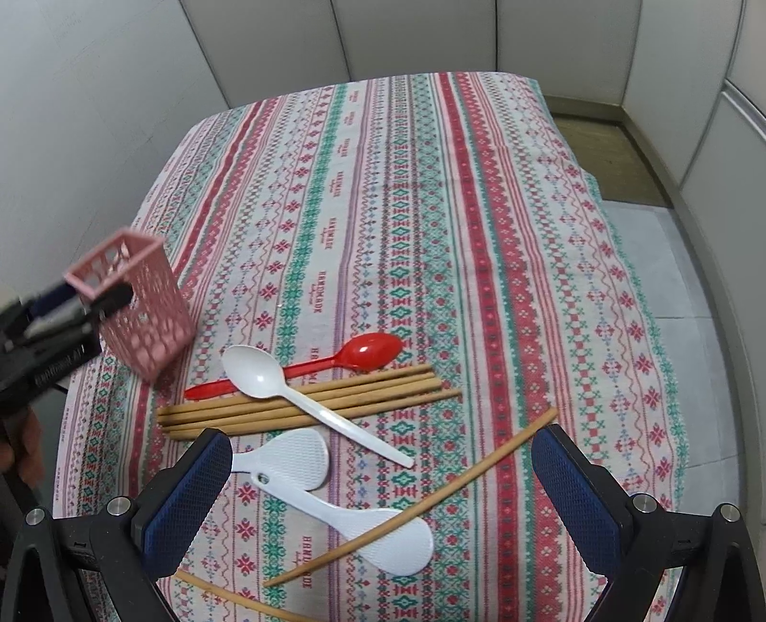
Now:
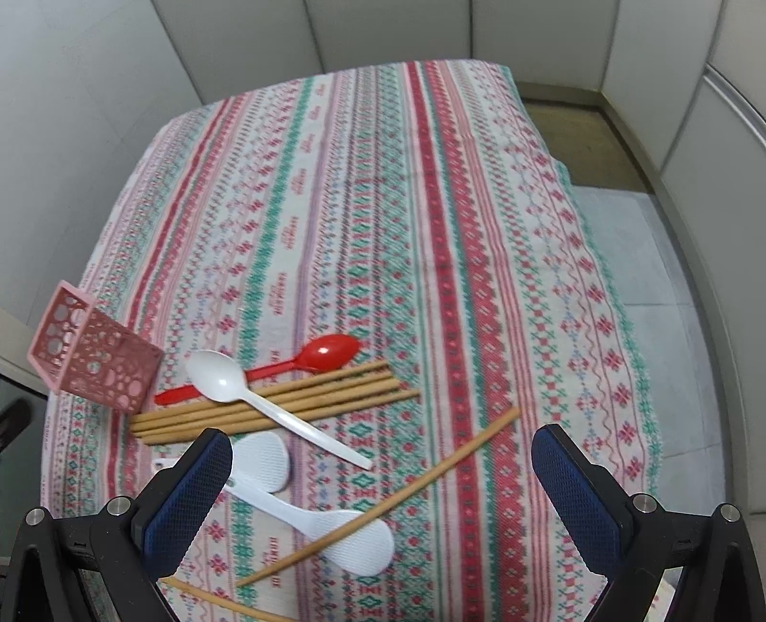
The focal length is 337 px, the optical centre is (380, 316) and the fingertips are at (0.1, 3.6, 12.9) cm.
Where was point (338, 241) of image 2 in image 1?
[378, 243]
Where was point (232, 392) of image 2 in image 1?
[270, 388]
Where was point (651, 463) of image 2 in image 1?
[679, 464]
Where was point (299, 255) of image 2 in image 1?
[339, 255]
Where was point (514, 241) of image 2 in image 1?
[550, 248]
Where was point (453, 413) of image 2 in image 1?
[494, 413]
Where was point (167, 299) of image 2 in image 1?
[200, 295]
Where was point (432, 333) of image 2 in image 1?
[473, 334]
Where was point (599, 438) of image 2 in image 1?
[631, 439]
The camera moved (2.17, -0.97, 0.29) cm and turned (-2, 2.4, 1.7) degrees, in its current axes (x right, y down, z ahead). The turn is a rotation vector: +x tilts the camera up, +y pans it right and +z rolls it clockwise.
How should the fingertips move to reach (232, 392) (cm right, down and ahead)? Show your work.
Match in image 1: (270, 388)
Lens distortion: too large to triangulate
Depth: about 23.1 cm
Right of the camera: about -11.1 cm
Down from the camera: about 5.8 cm
Offset = (right, down, depth) - fingertips = (-11.1, 5.8, 23.1) - (0.1, 3.6, 12.9) = (-11.2, 2.2, 10.2) cm
Would the fingertips close on that exact spot? no
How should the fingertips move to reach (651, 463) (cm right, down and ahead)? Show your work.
Match in image 1: (679, 464)
Lens distortion: too large to triangulate
Depth: about 17.2 cm
Right of the camera: about 20.2 cm
Down from the camera: about 11.0 cm
Offset = (right, down, depth) - fingertips = (20.2, 11.0, 17.2) - (0.1, 3.6, 12.9) = (20.1, 7.4, 4.3) cm
Would the fingertips close on that exact spot? no
